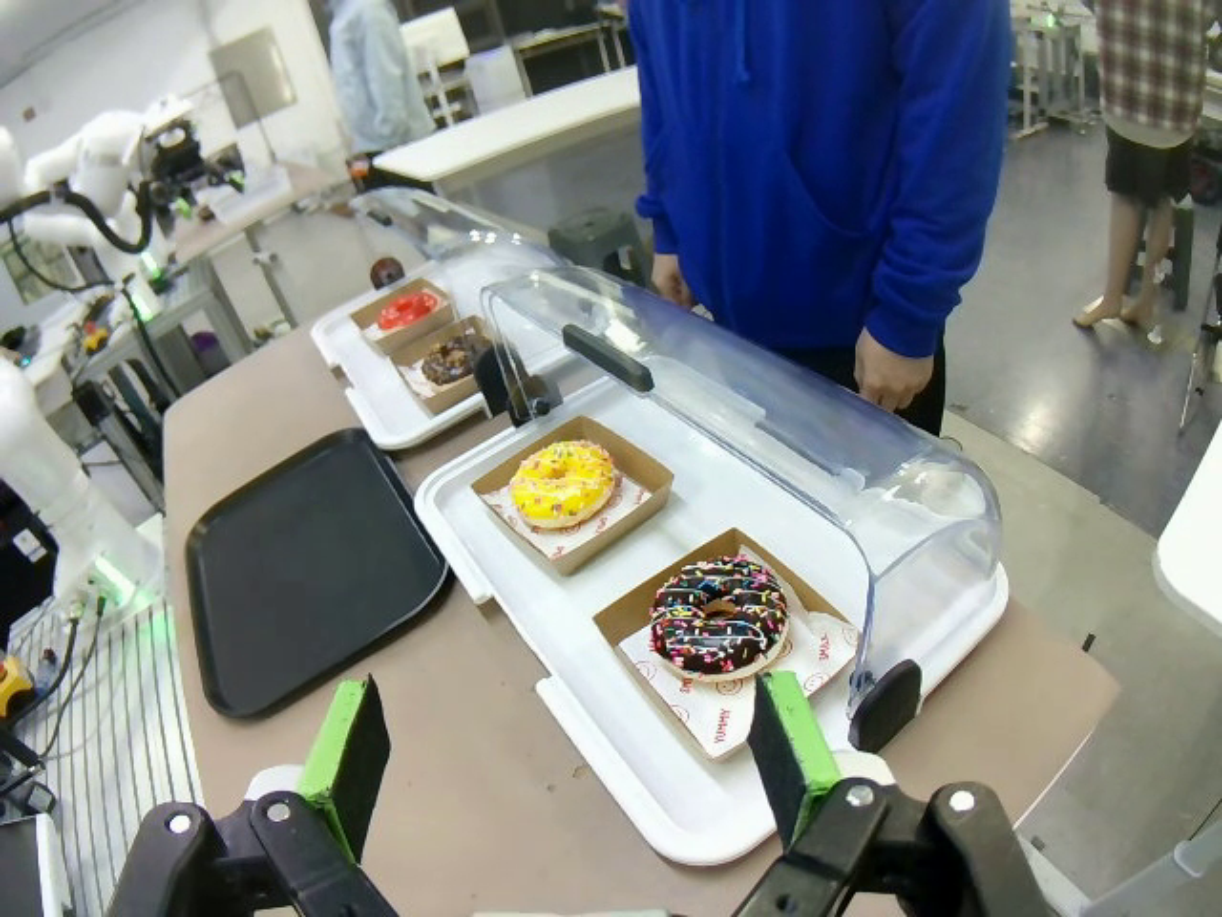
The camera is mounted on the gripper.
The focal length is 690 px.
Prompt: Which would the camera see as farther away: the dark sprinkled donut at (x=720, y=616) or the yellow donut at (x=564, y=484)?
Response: the yellow donut

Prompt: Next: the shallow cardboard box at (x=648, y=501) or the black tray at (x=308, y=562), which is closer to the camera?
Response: the shallow cardboard box

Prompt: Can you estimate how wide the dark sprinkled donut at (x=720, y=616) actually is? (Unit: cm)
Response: 9.3 cm

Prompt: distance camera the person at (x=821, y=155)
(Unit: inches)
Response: 23.0 in

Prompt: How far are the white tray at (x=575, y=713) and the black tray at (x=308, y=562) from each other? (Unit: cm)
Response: 35.7 cm

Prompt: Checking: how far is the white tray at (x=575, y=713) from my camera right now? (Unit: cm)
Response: 43.1 cm

